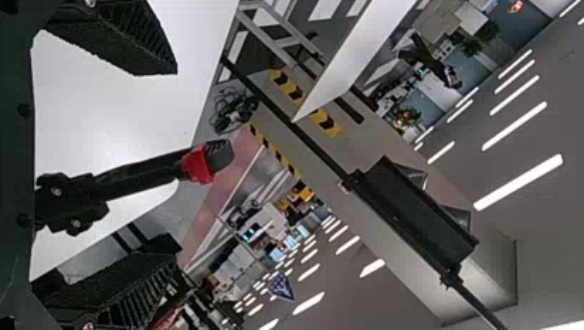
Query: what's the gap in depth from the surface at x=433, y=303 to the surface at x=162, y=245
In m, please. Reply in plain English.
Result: Close to 0.85 metres.
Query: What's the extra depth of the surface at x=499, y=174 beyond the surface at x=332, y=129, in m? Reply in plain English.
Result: Depth difference is 1.84 metres.
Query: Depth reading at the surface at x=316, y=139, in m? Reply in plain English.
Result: It's 2.69 metres away.
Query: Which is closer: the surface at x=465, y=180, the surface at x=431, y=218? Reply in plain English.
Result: That's the surface at x=431, y=218.
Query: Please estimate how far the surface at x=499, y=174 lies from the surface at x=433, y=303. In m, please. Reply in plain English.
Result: My estimate is 2.68 metres.
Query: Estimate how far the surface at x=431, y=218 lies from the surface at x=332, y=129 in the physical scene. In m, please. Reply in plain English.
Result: Best guess: 1.15 metres.
